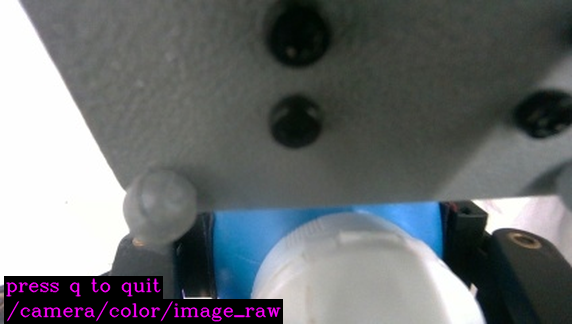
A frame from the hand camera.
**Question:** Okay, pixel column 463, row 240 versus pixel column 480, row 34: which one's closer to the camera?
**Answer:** pixel column 480, row 34

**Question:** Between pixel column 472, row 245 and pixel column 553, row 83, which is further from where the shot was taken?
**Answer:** pixel column 472, row 245

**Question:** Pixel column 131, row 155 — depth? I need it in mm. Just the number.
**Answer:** 42

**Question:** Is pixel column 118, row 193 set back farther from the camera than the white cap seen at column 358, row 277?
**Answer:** Yep

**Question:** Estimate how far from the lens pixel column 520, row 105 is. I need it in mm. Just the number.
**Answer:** 39

